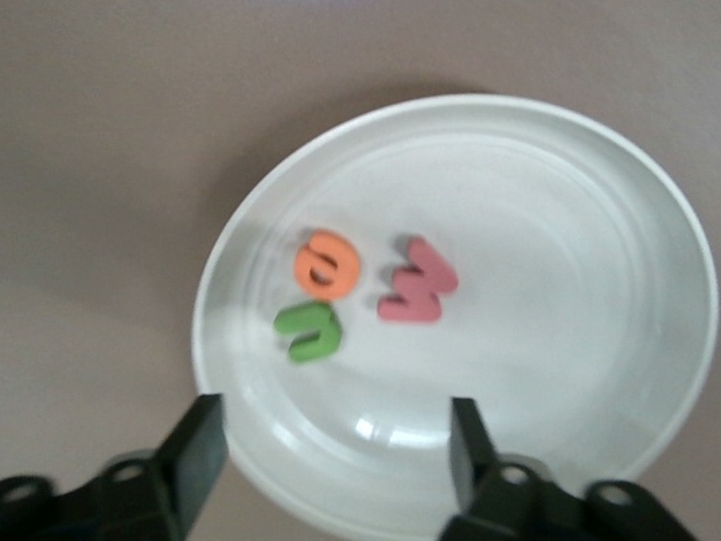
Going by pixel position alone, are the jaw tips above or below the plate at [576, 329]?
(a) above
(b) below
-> (b)
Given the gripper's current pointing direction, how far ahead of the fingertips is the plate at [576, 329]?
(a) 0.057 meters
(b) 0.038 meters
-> (a)
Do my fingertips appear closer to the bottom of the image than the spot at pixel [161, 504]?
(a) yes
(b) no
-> (b)
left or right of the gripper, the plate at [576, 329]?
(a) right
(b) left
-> (a)
